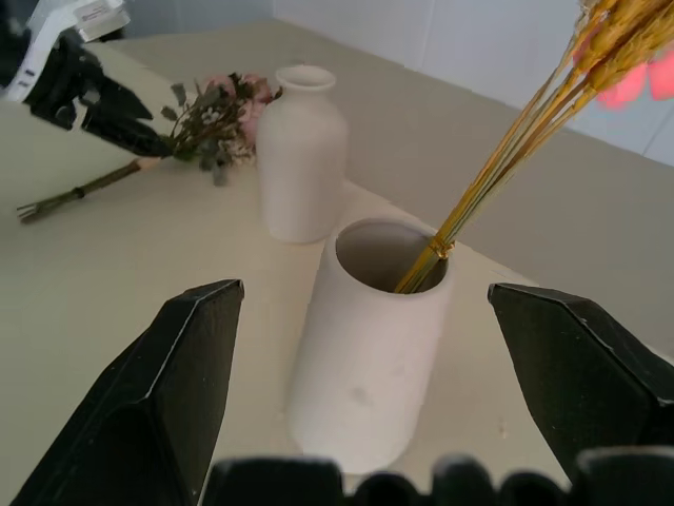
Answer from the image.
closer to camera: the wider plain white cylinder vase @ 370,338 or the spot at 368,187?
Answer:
The wider plain white cylinder vase @ 370,338
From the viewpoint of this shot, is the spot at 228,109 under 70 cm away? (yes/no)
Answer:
Yes
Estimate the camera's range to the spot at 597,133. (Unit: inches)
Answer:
25.3 in
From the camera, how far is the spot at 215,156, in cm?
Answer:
45.1 cm
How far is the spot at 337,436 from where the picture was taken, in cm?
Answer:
21.8 cm
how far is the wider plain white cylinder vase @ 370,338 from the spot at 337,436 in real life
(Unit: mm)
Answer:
78 mm
